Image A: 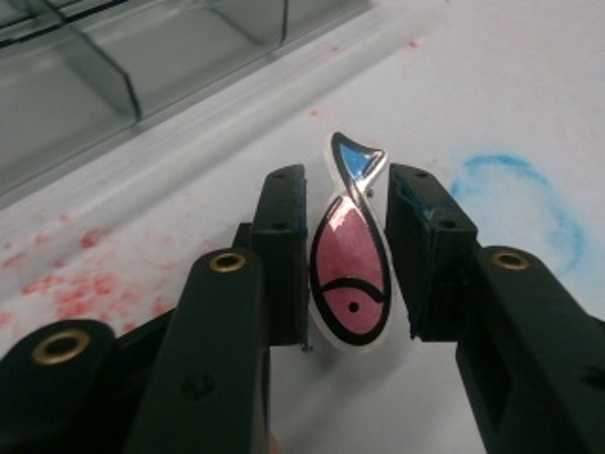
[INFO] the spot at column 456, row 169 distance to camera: 5.5 inches
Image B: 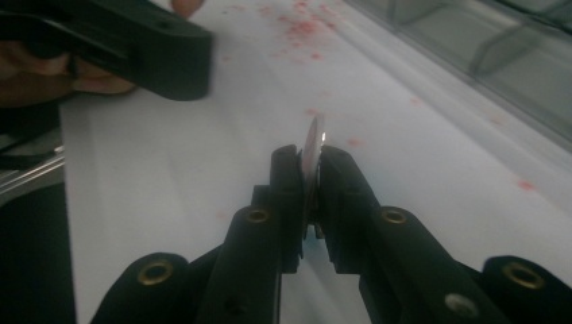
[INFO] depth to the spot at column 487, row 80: 5.8 inches
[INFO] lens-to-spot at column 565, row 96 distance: 5.3 inches
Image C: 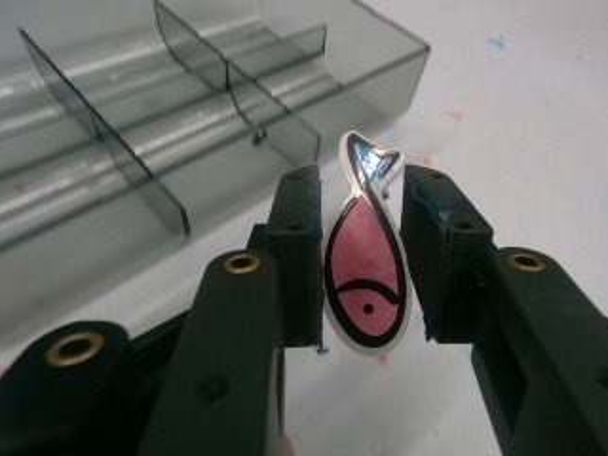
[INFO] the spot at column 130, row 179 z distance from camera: 6.5 inches
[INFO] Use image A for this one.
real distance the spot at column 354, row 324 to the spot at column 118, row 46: 5.2 inches
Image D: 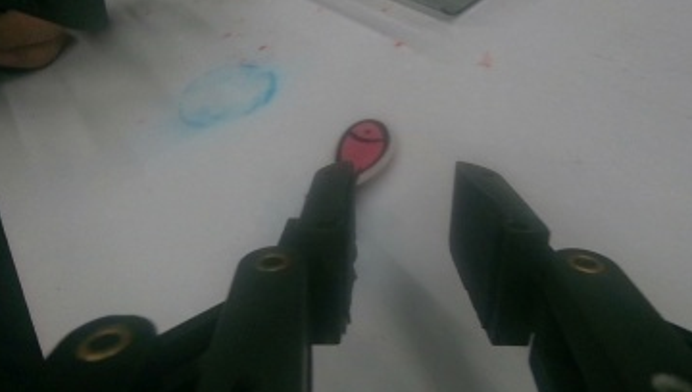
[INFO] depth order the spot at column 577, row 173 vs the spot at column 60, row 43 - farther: The spot at column 60, row 43
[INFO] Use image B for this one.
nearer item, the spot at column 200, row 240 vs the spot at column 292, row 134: The spot at column 200, row 240
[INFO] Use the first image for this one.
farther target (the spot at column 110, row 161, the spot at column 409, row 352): The spot at column 110, row 161
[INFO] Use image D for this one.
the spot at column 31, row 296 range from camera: 6.0 inches
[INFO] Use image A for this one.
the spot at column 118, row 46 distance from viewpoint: 5.9 inches
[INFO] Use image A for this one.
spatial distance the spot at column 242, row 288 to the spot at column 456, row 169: 3.9 inches
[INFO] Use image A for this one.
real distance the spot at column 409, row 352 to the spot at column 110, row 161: 4.1 inches
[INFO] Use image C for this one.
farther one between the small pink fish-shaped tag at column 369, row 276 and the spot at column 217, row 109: The spot at column 217, row 109
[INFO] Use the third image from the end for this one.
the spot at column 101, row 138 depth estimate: 6.5 inches
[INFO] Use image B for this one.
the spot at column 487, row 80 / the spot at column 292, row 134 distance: 4.0 inches
